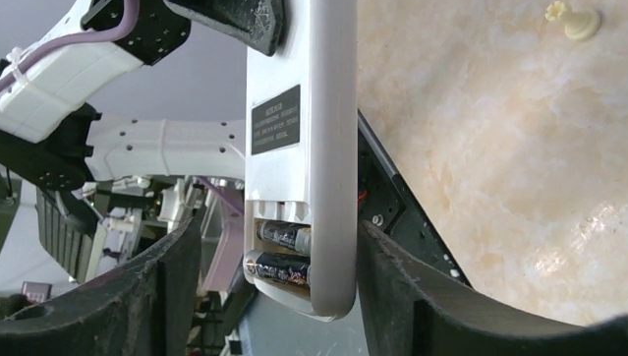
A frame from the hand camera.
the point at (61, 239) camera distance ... 85 centimetres
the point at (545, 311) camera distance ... 33 centimetres
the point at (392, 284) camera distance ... 10 centimetres
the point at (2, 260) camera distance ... 332 centimetres
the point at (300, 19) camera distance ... 12 centimetres
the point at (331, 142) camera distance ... 12 centimetres
